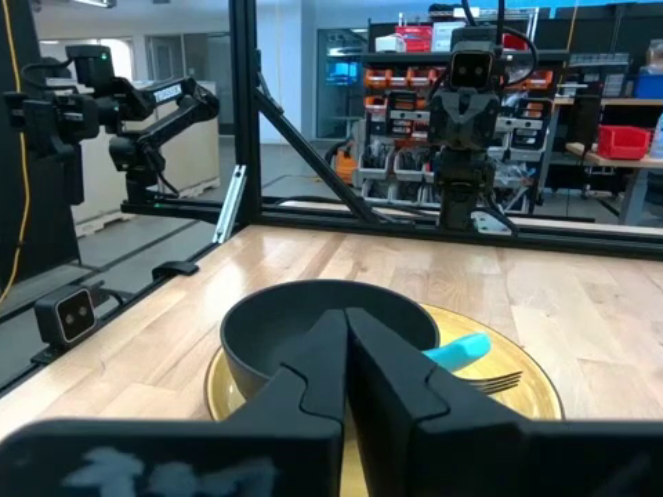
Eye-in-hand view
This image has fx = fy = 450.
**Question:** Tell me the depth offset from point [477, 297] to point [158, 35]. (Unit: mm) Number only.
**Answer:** 3844

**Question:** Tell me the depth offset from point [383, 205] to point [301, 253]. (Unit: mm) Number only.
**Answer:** -190

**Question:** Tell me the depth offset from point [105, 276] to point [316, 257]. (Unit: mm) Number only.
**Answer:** -1910

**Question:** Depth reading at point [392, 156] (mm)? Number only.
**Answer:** 2368

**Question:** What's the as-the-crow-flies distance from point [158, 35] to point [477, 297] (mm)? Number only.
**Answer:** 4848

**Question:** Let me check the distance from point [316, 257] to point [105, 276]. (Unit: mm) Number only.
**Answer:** 2334

